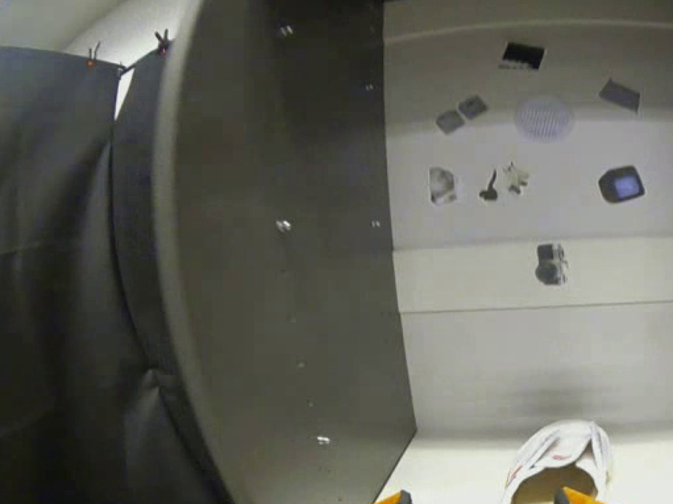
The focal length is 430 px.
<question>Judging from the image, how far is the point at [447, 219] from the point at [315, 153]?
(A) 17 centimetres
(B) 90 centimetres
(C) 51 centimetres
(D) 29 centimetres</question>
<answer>(A)</answer>
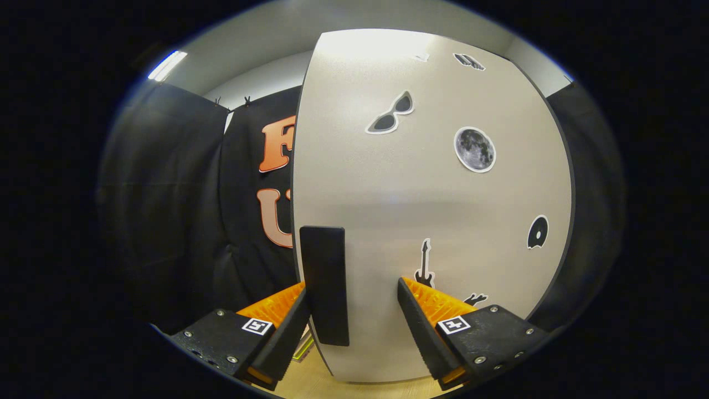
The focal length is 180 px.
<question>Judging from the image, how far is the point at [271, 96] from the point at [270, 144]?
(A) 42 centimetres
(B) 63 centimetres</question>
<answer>(A)</answer>
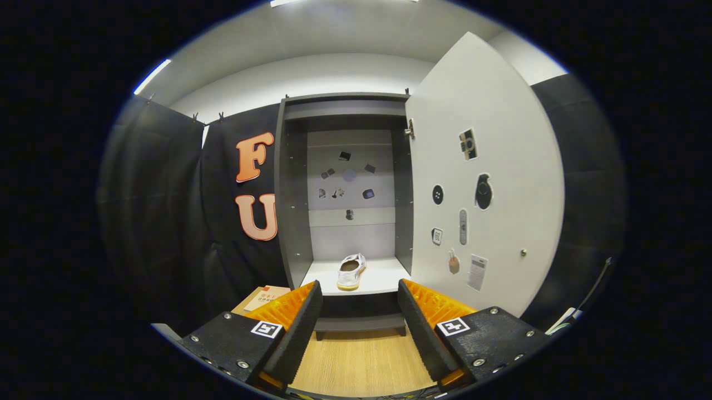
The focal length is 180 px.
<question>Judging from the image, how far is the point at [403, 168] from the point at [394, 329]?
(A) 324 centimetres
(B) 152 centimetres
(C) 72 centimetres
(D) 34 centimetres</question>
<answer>(C)</answer>
